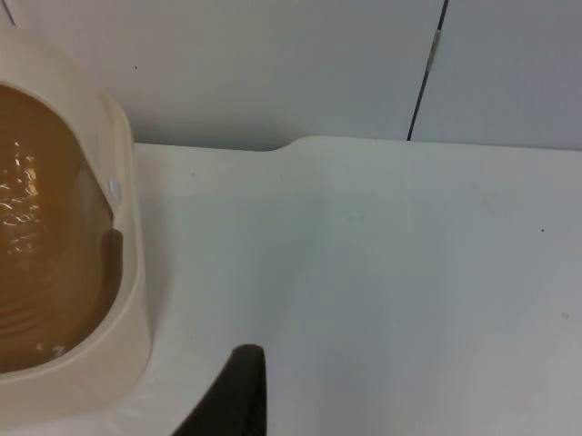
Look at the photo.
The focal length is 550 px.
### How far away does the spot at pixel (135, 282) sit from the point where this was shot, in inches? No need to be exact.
approximately 15 in

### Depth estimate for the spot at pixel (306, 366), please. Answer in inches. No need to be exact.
approximately 19 in

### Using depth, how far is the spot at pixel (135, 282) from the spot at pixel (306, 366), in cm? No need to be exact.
approximately 18 cm

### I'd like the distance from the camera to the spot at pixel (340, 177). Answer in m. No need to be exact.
approximately 0.59 m

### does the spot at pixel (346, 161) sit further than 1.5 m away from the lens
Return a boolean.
false

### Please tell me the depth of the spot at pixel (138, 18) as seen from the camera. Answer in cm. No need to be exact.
approximately 51 cm

